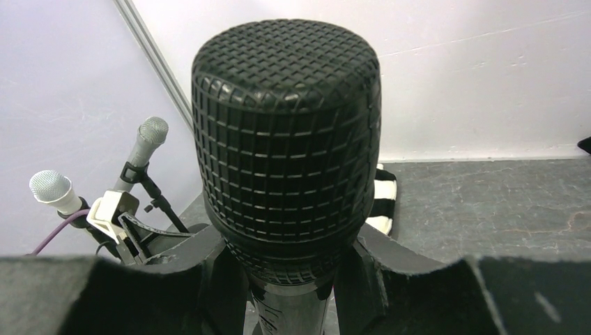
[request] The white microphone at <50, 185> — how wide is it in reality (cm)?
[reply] 4.8
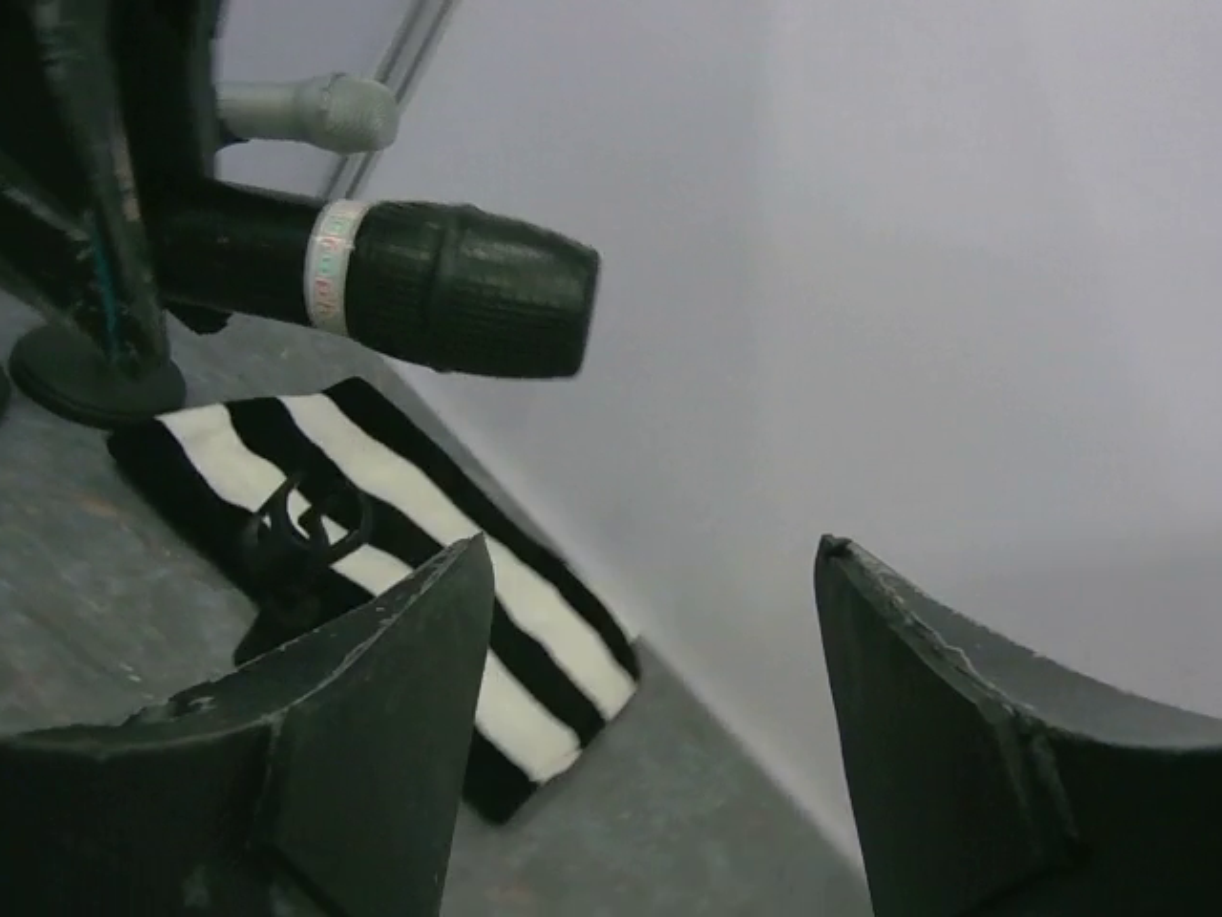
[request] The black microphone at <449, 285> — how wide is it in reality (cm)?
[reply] 3.5
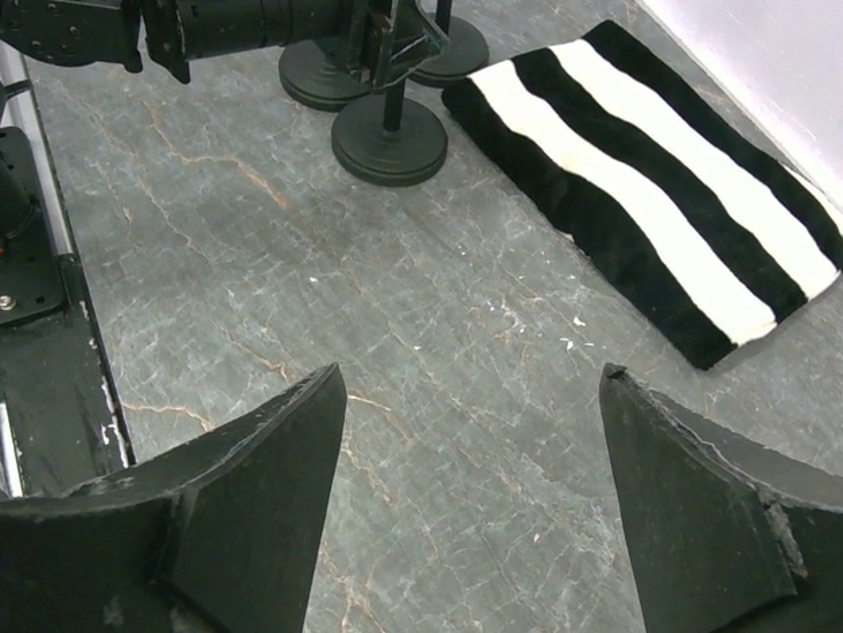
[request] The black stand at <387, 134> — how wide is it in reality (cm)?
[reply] 10.6
